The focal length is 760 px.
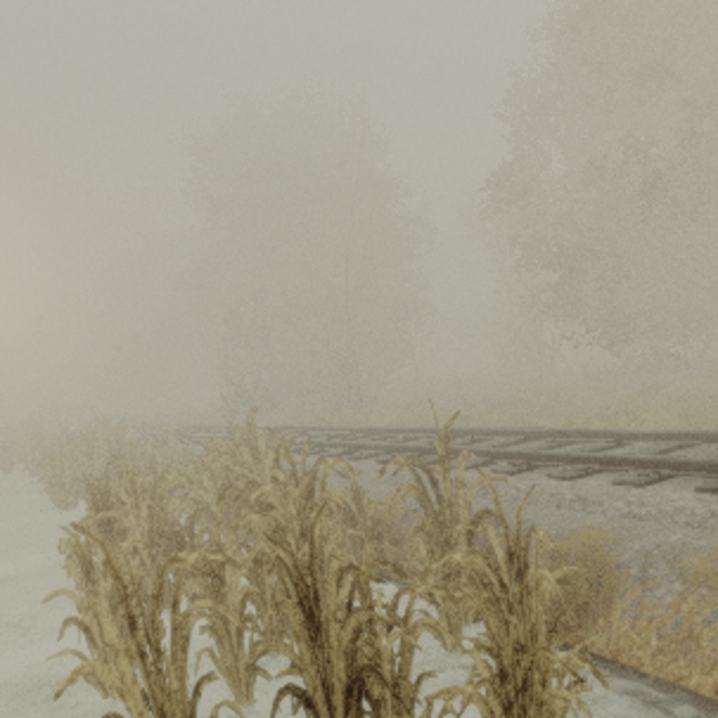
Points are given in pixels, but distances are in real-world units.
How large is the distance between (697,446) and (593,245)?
1904 cm

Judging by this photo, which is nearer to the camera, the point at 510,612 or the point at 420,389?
the point at 510,612

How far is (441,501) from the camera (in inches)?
257

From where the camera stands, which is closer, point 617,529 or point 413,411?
point 617,529

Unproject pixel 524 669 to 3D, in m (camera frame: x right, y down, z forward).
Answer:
(0.72, 1.36, 3.12)

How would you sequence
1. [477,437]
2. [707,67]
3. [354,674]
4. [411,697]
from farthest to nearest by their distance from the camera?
1. [707,67]
2. [477,437]
3. [411,697]
4. [354,674]

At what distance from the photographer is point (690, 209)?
2116 cm

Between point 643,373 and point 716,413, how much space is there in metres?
10.5

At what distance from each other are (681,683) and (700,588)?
2.62 ft

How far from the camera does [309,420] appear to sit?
77.9ft

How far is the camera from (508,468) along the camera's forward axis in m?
9.54

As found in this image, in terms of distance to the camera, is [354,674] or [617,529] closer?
[354,674]

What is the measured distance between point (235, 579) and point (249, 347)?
3327 cm

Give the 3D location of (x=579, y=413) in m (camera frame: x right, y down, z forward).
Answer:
(4.88, 1.31, 16.65)

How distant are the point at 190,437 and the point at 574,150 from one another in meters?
17.4

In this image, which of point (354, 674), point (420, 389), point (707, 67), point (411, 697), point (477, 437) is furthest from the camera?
point (420, 389)

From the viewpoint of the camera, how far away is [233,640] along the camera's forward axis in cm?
549

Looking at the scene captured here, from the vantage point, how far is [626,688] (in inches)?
194

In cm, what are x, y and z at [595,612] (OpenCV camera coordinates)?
(186, 201, 570)
